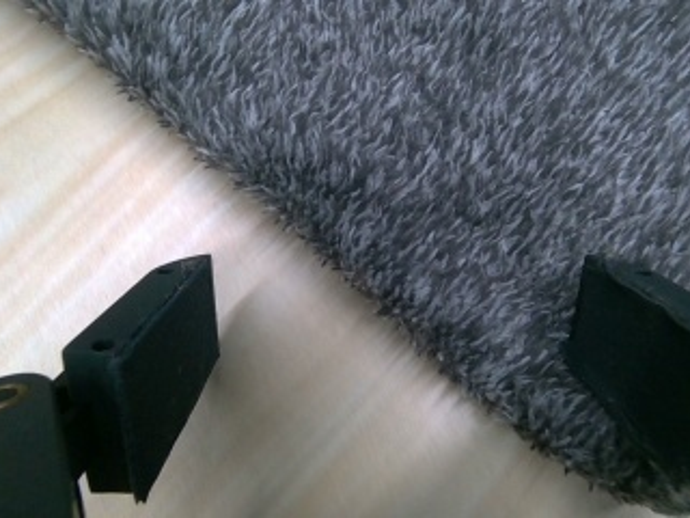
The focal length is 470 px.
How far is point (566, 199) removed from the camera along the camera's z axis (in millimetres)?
99

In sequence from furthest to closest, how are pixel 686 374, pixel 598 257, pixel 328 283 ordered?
pixel 328 283, pixel 598 257, pixel 686 374

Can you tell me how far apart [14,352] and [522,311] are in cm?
11.2

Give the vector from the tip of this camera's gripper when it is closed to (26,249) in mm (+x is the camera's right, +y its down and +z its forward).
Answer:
(-89, -10, 1)

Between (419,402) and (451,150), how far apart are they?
55mm

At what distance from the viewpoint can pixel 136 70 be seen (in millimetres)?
102

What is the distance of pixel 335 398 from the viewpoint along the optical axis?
102 millimetres

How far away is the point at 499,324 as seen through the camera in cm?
9.1

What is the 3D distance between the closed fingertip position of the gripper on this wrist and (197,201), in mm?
53

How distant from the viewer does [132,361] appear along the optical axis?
0.207 feet

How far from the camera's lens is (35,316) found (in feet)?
0.36

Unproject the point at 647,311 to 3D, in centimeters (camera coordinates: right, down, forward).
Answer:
(4.8, 0.8, 7.3)

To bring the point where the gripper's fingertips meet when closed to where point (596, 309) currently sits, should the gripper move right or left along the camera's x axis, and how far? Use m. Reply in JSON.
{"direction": "right", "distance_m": 0.034}

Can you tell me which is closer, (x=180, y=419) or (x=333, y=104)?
(x=180, y=419)

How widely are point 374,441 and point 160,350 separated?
0.169 ft

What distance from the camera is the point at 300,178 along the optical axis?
97 millimetres

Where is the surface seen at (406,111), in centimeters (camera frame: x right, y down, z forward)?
(1.4, -3.3, 10.3)

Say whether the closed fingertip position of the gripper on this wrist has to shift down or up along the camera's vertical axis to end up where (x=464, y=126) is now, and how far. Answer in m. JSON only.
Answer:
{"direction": "up", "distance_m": 0.037}

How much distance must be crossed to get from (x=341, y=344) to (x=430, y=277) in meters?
0.03

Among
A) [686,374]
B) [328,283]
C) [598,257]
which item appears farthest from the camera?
[328,283]

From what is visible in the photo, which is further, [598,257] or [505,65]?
[505,65]

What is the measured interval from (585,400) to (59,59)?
0.16m

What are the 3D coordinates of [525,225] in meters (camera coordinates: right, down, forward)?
(0.038, -0.007, 0.097)

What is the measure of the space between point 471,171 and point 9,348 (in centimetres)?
11.1

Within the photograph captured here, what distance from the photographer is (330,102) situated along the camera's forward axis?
4.01 inches

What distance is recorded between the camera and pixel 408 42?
0.358ft
